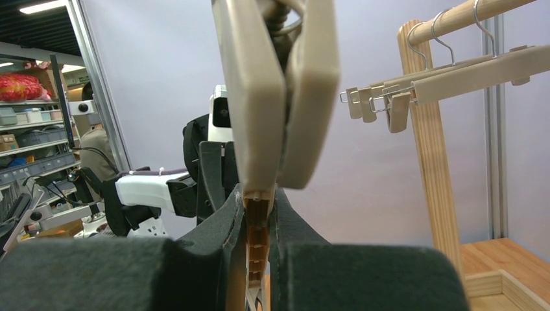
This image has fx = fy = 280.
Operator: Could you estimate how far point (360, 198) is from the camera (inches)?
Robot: 31.3 in.
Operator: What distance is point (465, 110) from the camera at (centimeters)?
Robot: Looks like 73.0 cm.
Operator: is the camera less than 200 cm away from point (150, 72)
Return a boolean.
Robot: True
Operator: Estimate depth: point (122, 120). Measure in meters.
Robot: 0.781 m, roughly.
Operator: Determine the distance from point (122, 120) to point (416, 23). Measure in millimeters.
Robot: Just about 746 mm.
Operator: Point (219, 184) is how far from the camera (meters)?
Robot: 0.258 m or so.
